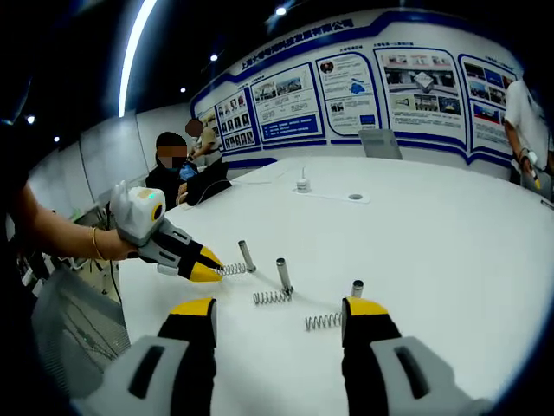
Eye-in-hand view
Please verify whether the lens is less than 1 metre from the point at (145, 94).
no
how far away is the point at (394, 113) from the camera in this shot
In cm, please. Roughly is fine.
146 centimetres
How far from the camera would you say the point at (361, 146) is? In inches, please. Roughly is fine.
77 inches
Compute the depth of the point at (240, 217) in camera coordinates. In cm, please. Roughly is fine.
50 centimetres
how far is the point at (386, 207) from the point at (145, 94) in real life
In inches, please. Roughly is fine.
198 inches
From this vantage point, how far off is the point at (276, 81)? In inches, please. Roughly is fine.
84 inches
